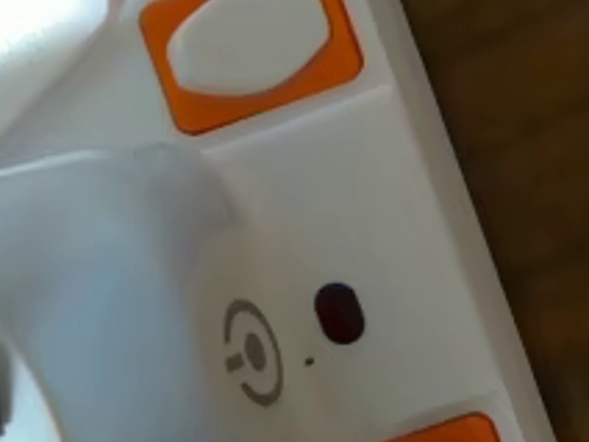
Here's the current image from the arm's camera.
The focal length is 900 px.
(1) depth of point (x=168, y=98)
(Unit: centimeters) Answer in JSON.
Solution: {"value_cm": 10.1}
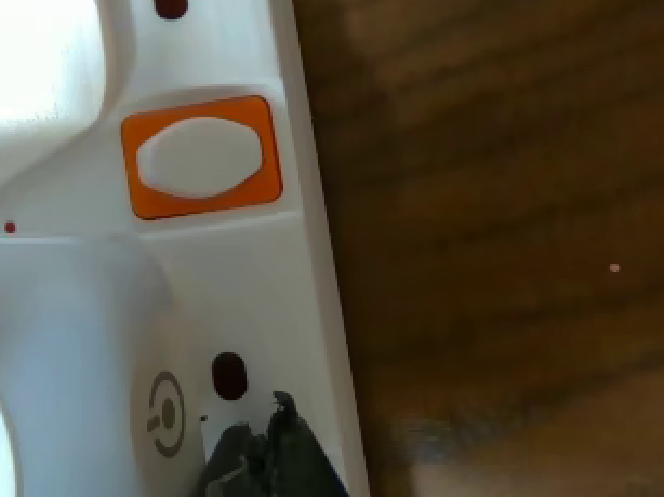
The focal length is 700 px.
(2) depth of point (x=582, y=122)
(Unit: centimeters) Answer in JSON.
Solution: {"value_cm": 11.1}
